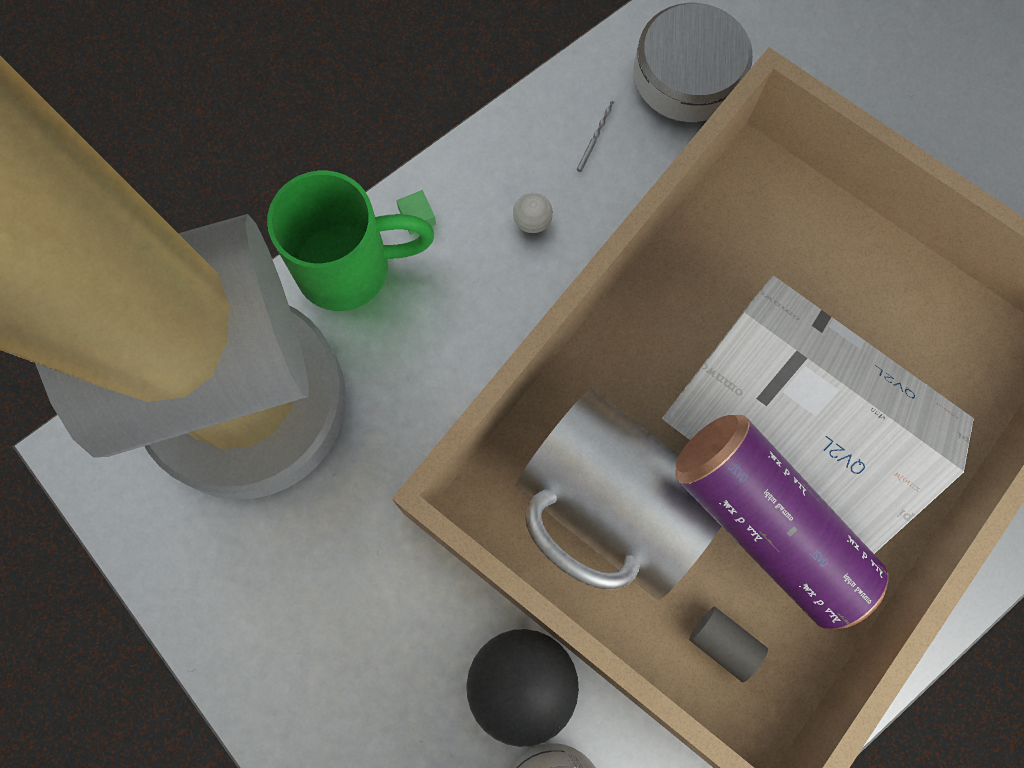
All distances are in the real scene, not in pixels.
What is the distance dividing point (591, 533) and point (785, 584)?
11.7 cm

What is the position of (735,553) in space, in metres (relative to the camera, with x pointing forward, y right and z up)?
(0.639, 0.150, -0.114)

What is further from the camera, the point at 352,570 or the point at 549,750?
the point at 352,570

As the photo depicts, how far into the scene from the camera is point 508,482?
2.132 ft

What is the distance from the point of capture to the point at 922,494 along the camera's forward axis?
1.815 ft

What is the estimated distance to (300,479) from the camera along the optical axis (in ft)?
2.119

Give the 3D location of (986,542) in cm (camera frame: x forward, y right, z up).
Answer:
(57.1, 28.4, -9.5)

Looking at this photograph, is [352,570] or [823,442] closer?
[823,442]

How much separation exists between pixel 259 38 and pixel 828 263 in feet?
3.903

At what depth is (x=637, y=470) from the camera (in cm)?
57.2

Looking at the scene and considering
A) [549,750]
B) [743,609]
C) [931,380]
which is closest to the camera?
[549,750]

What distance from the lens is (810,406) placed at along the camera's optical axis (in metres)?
0.564

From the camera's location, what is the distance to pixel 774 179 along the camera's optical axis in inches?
27.98

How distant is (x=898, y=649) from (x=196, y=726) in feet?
3.384

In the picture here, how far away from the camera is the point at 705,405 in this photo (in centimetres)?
59.6

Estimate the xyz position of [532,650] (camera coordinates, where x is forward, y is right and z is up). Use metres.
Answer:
(0.566, 0.012, -0.158)

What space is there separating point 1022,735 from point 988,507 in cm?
91.4

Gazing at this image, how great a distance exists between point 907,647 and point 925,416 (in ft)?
0.444

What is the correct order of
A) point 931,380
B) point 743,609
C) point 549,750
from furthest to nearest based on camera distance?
1. point 931,380
2. point 743,609
3. point 549,750

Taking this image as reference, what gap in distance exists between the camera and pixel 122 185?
339 millimetres

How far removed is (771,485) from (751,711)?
7.05 inches

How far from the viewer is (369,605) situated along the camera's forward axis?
2.069 feet

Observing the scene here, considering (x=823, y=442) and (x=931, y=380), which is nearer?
(x=823, y=442)
